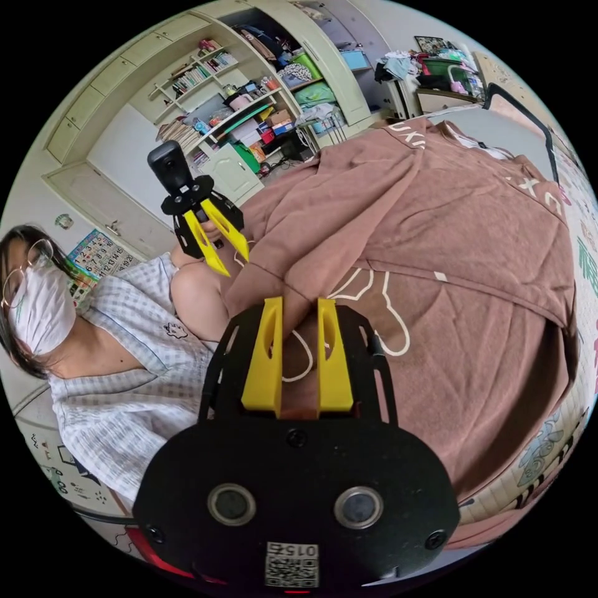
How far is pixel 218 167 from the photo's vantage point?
146.4 centimetres

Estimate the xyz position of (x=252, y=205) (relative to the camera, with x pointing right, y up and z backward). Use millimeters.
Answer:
(-108, 221, -362)

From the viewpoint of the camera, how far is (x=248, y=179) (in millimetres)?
1725

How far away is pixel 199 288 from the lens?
1.395 feet

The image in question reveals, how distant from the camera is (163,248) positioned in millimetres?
1776

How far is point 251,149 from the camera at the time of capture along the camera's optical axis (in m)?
1.602

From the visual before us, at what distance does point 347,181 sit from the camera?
0.688 feet

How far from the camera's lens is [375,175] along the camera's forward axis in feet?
0.636

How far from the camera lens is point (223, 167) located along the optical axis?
149.6 cm

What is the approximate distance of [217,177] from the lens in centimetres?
154.9
